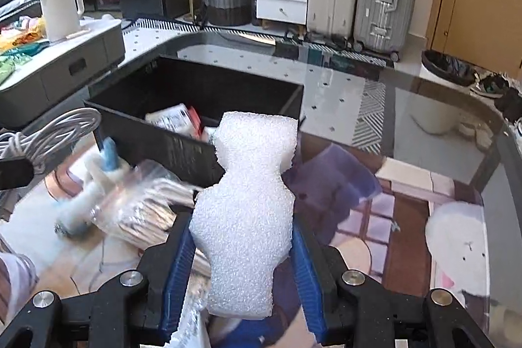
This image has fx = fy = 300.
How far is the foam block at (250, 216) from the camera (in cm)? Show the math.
Physical span ≈ 3.7 cm
Endpoints: (193, 211), (292, 220)
Apparent span = √((292 − 193)² + (220 − 211)²) = 99 px
Distance = focal length × physical span / apparent span = 300 × 3.7 / 99 = 11.2 cm
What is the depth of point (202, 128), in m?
0.335
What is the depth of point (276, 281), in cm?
20.7
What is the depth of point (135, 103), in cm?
32.6
